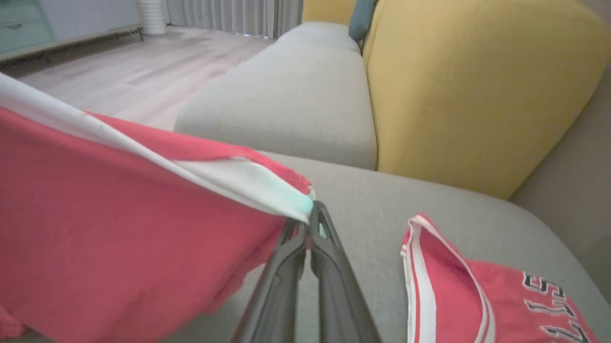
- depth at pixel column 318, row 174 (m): 0.412
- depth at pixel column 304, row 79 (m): 0.840
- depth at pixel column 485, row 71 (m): 0.391
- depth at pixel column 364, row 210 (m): 0.351
